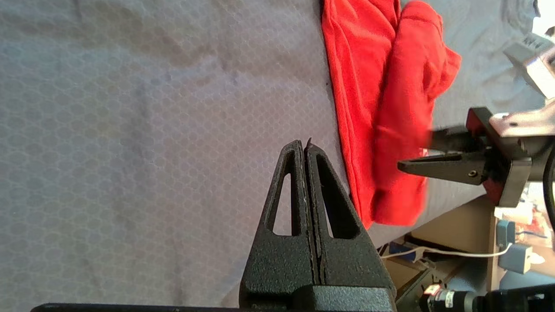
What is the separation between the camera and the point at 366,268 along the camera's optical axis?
77 mm

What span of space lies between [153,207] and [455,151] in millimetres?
314

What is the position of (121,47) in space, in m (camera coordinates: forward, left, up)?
(0.167, 0.093, 0.066)

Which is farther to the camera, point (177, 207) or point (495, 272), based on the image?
point (495, 272)

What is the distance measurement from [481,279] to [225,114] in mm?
1370

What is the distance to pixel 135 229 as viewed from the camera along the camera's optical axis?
0.18 metres

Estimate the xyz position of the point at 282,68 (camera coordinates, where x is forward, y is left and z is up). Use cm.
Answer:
(25.2, -0.5, 8.1)

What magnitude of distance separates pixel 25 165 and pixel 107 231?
0.06m

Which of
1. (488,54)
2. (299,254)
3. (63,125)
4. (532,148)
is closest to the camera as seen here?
(299,254)

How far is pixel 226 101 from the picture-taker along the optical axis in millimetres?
216

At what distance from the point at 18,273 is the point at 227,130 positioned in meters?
0.15

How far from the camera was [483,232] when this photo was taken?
42.39 inches

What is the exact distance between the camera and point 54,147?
150 millimetres

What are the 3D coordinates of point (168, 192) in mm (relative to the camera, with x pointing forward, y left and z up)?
(190, 73, -23)

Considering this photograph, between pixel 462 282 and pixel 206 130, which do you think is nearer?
pixel 206 130

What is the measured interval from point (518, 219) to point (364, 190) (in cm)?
110.4

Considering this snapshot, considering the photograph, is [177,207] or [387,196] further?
[387,196]

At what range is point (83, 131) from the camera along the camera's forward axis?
15.8 cm

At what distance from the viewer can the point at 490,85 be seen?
0.65 metres

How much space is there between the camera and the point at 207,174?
209 mm

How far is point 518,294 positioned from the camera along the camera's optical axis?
0.46 metres

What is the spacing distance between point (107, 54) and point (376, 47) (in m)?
0.27

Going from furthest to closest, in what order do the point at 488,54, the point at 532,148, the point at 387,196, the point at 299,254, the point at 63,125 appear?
the point at 488,54 > the point at 387,196 > the point at 532,148 > the point at 63,125 > the point at 299,254
